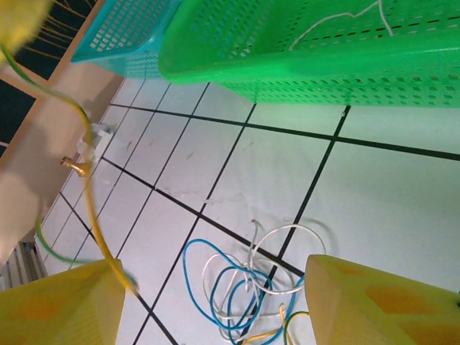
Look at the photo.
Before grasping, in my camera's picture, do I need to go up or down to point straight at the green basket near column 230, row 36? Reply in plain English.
The answer is up.
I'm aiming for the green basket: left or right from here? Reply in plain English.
Looks like right.
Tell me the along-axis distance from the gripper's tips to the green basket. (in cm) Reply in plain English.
Estimated 27.4 centimetres.
